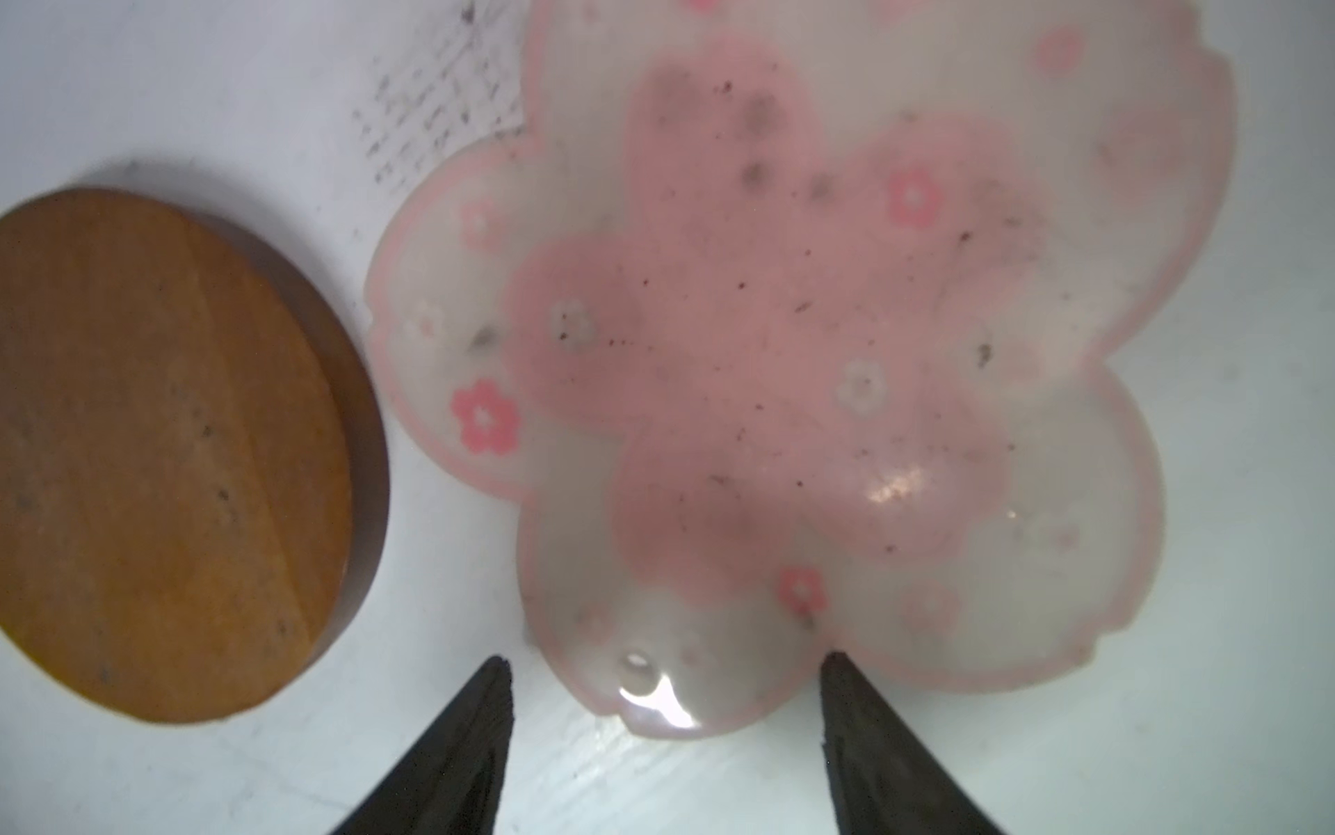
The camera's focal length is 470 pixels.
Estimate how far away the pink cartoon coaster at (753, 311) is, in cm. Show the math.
Real size: about 14.2 cm
Opposite edges: (375, 368), (1104, 368)
Apparent size = 1104 - 375 = 729 px
Depth = focal length * real size / apparent size = 470 * 14.2 / 729 = 9.2 cm
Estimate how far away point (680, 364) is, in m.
0.09
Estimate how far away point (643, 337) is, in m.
0.09
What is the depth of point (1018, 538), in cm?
8.8
